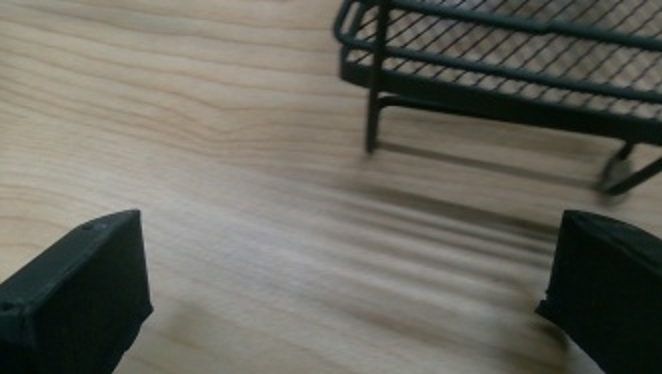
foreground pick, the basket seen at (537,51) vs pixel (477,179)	pixel (477,179)
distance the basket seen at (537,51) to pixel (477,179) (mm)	54
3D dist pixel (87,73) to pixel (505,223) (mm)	139
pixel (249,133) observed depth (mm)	129
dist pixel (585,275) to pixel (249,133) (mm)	92
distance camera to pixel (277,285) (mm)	105
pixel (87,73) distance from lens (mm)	144
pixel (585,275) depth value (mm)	78
